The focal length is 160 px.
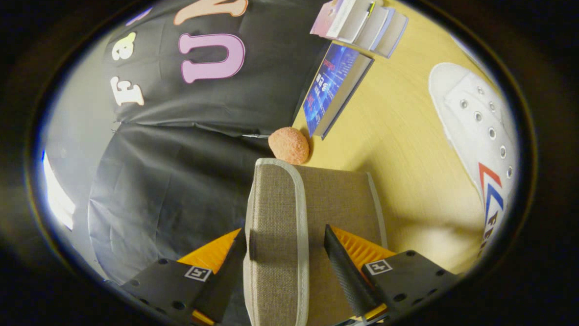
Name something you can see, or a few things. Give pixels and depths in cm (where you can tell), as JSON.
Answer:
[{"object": "blue-covered book", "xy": [335, 90], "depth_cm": 30.2}, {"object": "brown fabric storage box", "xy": [345, 201]}, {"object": "white canvas shoe", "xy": [477, 127]}, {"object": "rough orange ball", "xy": [288, 144], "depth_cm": 47.3}]

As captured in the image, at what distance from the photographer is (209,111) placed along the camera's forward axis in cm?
75.7

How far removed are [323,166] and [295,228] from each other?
30.0 cm

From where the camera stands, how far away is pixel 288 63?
1.865ft

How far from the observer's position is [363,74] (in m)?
0.252

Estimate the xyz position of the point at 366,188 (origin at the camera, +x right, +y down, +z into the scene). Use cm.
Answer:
(11.4, 4.1, 21.5)

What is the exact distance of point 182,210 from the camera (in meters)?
0.593

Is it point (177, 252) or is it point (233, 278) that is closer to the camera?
point (233, 278)

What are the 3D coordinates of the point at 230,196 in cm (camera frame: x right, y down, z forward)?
(-26.9, 17.7, 68.9)

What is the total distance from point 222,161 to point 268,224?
28.21 inches

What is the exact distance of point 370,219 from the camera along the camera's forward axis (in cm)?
18.3

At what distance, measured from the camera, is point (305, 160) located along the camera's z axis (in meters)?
0.522

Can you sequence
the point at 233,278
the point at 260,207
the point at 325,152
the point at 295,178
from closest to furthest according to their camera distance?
the point at 233,278, the point at 260,207, the point at 295,178, the point at 325,152

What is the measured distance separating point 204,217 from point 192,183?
0.643 ft

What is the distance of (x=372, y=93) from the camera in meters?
0.240

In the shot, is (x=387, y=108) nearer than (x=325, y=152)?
Yes

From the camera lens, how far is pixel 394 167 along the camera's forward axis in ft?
0.636

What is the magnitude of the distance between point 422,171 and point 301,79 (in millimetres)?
678
